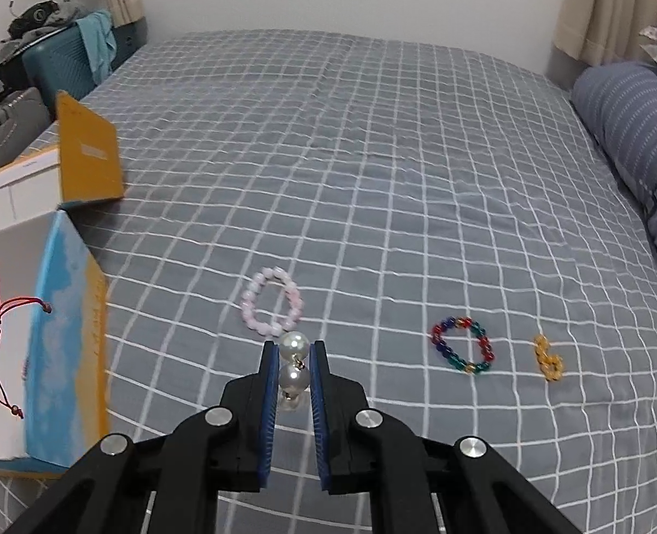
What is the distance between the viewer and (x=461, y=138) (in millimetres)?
606

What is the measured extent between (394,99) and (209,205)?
0.506 metres

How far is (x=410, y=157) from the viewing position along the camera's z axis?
541mm

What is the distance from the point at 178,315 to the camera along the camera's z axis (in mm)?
316

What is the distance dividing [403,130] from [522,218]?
281 millimetres

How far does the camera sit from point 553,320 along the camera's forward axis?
0.336 metres

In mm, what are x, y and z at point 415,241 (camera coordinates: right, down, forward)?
(109, -32, 410)

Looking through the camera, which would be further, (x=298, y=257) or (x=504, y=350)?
(x=298, y=257)

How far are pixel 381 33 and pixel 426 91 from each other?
0.352m

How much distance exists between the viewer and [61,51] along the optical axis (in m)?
0.608

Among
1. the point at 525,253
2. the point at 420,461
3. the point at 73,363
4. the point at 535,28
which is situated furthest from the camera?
the point at 535,28

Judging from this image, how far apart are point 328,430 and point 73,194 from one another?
34.3 cm

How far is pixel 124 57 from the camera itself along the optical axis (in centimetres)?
87.6

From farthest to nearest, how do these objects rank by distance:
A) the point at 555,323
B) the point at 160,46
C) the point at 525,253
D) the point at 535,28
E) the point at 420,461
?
the point at 160,46, the point at 535,28, the point at 525,253, the point at 555,323, the point at 420,461

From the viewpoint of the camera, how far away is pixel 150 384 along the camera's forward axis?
0.266 metres

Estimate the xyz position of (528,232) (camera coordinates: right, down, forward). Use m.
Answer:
(0.301, -0.051, 0.441)

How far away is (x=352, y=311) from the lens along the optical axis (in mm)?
334

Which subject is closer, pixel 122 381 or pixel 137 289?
pixel 122 381

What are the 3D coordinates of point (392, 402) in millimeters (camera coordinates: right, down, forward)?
(57, 117, 273)

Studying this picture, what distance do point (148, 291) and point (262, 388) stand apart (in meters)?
0.303

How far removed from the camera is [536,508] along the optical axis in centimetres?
4.4

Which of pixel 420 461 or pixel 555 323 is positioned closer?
pixel 420 461

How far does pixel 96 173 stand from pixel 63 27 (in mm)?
887
